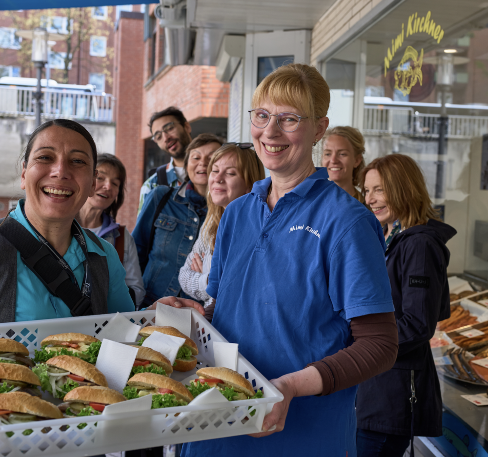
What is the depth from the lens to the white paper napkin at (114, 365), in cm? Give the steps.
Edge pixels: (125, 344), (110, 388)
True size parallel to the image plane ≈ 16.7 cm
Size in pixels = sqrt((125 - 110)^2 + (388 - 344)^2) = 46 px
Focal length ≈ 490 px
Distance from the camera = focal length * true size / size in pixels = 490 * 16.7 / 46 = 177.9 cm
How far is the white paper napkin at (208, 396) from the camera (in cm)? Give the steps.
Edge pixels: (188, 405), (227, 399)
True size parallel to the image plane ≈ 11.3 cm
Size in pixels = sqrt((227 - 188)^2 + (405 - 399)^2) = 39 px
Distance from the camera = focal length * true size / size in pixels = 490 * 11.3 / 39 = 142.0 cm
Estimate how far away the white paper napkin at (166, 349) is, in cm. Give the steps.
Edge pixels: (142, 343), (175, 360)
True size parallel to the image plane ≈ 14.6 cm
Size in pixels = sqrt((175 - 142)^2 + (360 - 343)^2) = 37 px
Distance from the camera = focal length * true size / size in pixels = 490 * 14.6 / 37 = 193.4 cm
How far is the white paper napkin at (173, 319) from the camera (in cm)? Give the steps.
Edge pixels: (155, 315), (191, 323)
True size parallel to the image plane ≈ 16.4 cm
Size in pixels = sqrt((191 - 155)^2 + (323 - 315)^2) = 37 px
Distance from the camera = focal length * true size / size in pixels = 490 * 16.4 / 37 = 217.2 cm
